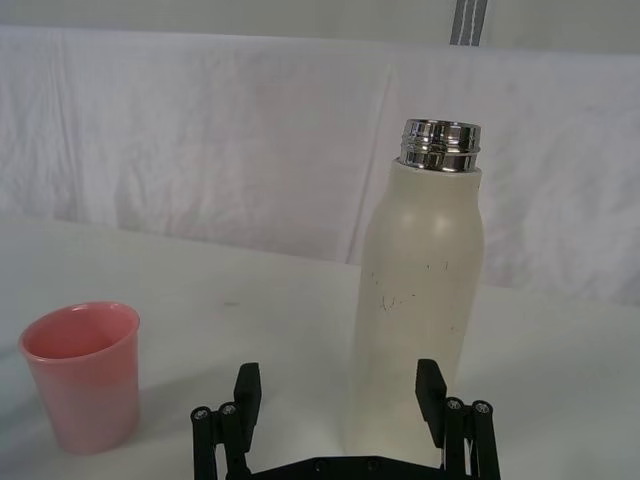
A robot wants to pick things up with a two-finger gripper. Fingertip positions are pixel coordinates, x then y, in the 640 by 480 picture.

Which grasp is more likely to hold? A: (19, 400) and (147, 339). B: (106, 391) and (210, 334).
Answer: A

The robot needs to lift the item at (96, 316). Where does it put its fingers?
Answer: [[6, 388], [158, 345]]

